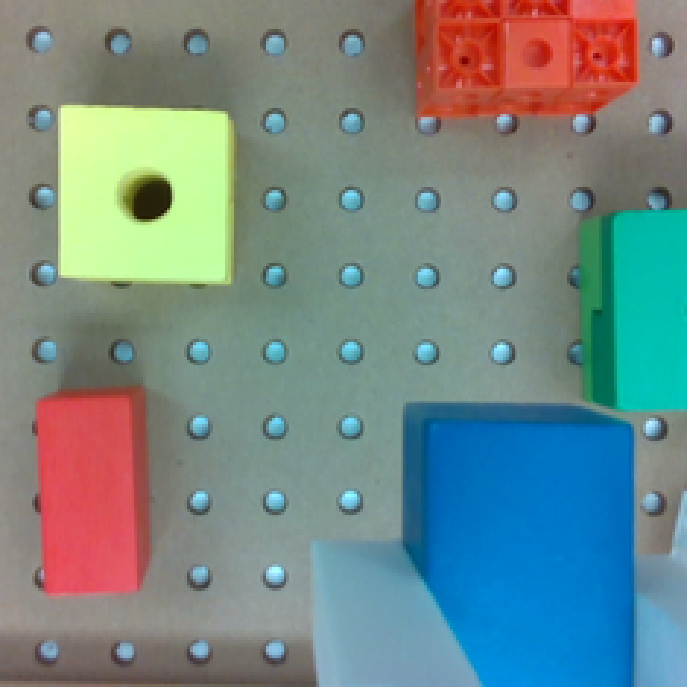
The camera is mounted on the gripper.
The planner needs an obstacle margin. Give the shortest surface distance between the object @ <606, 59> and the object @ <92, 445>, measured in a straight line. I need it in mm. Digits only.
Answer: 157
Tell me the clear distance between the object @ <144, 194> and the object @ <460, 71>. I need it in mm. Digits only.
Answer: 58
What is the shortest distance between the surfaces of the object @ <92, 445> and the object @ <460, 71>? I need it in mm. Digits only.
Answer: 123
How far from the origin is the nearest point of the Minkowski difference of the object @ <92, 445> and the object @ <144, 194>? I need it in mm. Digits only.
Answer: 33
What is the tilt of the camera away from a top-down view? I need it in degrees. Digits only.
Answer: 5
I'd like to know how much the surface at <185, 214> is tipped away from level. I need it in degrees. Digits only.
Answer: 1
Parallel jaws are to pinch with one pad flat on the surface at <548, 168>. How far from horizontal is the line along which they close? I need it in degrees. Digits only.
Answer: 90
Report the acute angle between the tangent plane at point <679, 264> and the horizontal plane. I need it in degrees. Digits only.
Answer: 1
